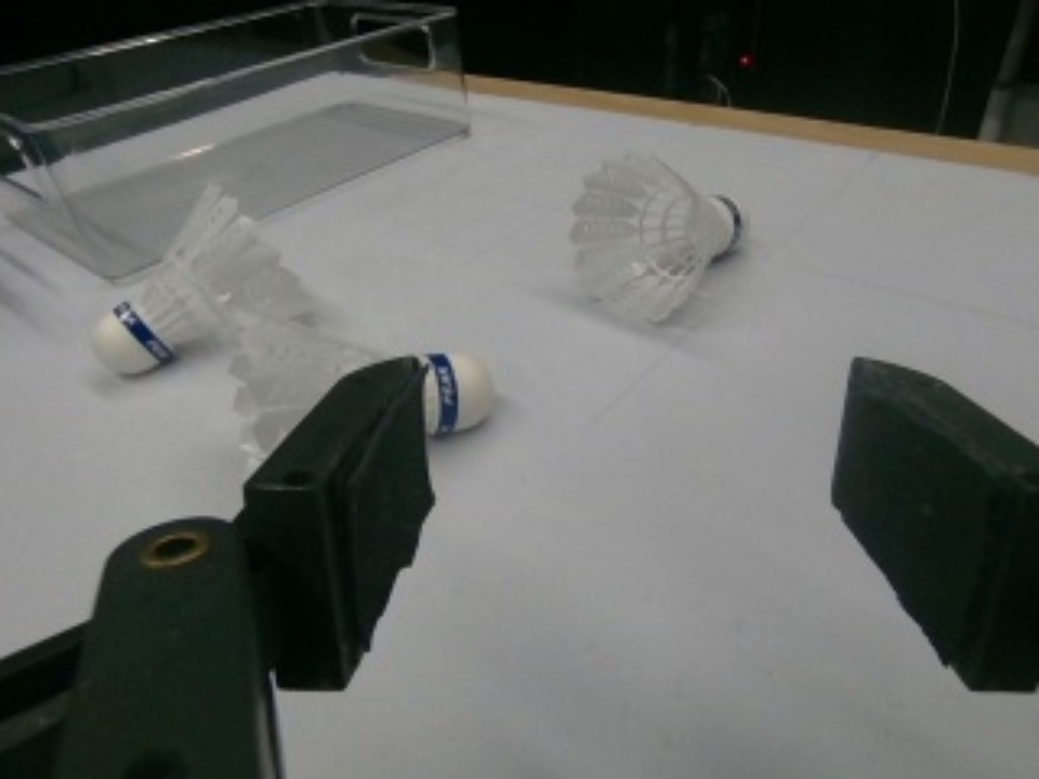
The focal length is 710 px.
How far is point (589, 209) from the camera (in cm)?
28.3
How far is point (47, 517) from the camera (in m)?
0.22
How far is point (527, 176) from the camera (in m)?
0.41
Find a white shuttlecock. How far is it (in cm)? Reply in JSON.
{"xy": [657, 228], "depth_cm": 27.9}
